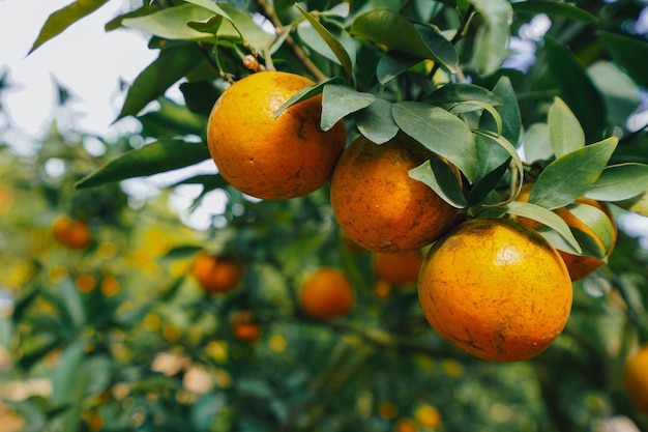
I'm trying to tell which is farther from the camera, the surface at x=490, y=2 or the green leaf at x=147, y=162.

the green leaf at x=147, y=162

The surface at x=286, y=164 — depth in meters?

0.324 meters

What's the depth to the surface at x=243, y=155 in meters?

0.321 meters

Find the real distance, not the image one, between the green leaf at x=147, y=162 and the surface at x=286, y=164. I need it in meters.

0.078 meters

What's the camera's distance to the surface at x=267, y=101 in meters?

0.318 meters

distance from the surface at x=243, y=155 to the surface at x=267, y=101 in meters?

0.024 meters

